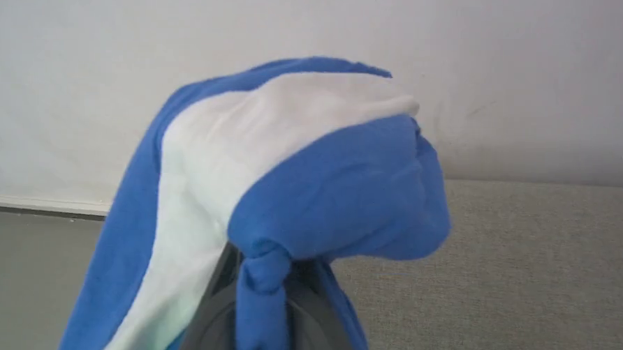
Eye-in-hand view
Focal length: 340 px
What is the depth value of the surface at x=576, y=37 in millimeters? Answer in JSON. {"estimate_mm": 262}
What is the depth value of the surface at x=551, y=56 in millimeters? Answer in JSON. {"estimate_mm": 280}
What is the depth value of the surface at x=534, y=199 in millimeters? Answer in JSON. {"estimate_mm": 317}
